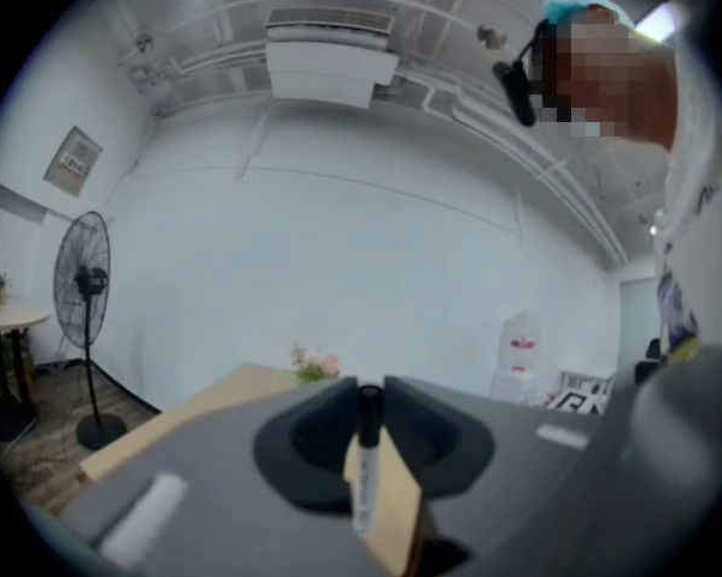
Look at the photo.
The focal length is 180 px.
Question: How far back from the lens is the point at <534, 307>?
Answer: Looks like 141.2 cm.

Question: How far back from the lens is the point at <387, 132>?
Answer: Looks like 141.0 cm.

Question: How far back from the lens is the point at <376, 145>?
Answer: Looks like 136.4 cm.

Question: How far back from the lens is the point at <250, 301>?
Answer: Looks like 105.5 cm.

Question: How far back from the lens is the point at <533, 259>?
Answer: Looks like 148.8 cm.

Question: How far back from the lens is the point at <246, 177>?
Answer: Looks like 115.2 cm.

